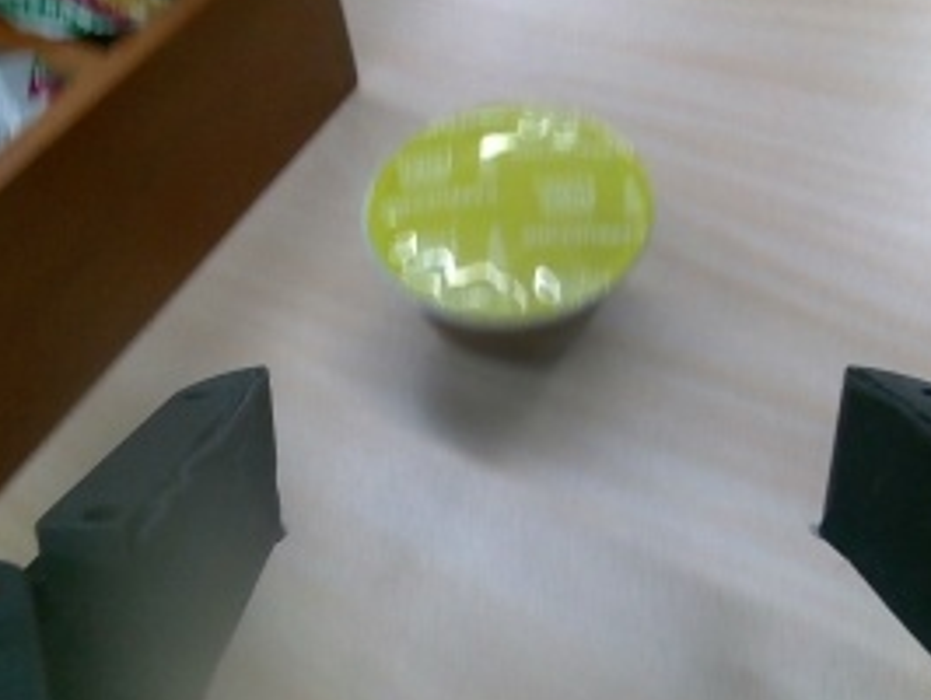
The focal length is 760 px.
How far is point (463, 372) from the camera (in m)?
0.169
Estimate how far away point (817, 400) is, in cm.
15.8
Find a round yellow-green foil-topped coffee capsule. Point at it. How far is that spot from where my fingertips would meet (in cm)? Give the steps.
Where the fingertips would meet: at (545, 407), depth: about 11.2 cm
Round yellow-green foil-topped coffee capsule: at (509, 197), depth: about 14.0 cm
Forward = object depth - fingertip depth = 14.0 - 11.2 = 2.8 cm
Right of the fingertips: about -0.4 cm
Down from the fingertips: about -3.7 cm
Total distance = sqrt(forward^2 + right^2 + down^2) = sqrt(2.8^2 + (-0.4)^2 + (-3.7)^2) = 4.7 cm
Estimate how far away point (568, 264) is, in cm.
13.3
